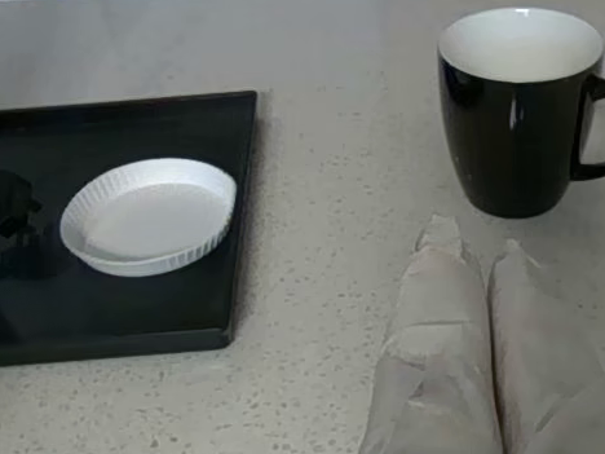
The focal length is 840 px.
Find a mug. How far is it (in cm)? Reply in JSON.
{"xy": [531, 109], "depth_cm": 42.5}
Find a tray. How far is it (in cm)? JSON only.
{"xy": [98, 318], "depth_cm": 43.4}
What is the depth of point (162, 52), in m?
0.63
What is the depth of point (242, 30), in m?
0.65
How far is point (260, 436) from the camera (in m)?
0.38
